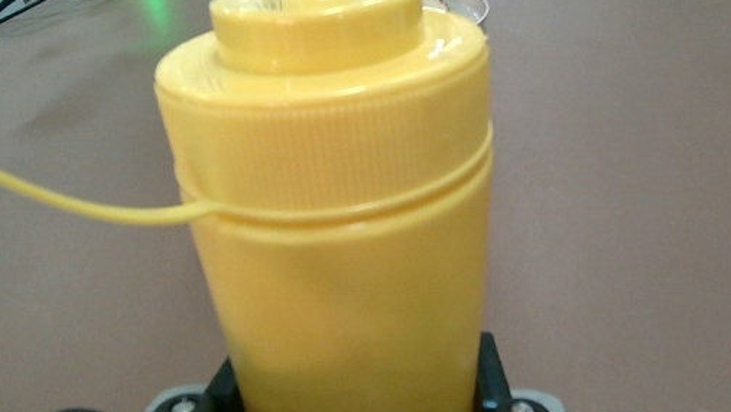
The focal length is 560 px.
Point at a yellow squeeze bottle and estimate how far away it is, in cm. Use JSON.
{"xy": [327, 114], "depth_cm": 7.7}
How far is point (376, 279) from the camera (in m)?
0.089
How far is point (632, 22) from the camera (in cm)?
60.4
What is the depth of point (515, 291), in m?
0.308
